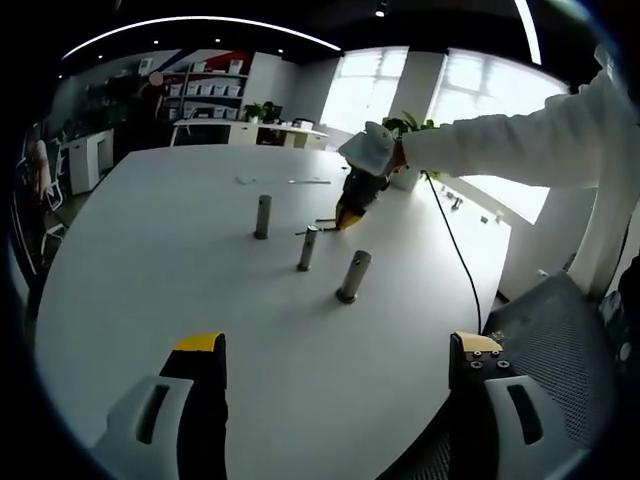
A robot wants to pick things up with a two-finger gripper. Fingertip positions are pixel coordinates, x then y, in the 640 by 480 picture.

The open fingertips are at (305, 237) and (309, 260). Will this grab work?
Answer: Yes

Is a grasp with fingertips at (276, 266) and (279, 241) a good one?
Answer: No

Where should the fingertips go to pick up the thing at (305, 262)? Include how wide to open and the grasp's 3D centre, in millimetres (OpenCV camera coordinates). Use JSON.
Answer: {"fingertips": [[284, 246], [330, 250]], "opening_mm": 61, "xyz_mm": [-32, 6, 270]}

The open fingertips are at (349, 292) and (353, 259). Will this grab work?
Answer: Yes

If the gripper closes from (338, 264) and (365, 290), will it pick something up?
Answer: Yes

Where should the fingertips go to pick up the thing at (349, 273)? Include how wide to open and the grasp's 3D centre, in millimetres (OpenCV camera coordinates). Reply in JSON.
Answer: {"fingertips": [[340, 274], [369, 276]], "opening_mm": 37, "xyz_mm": [25, 36, 244]}

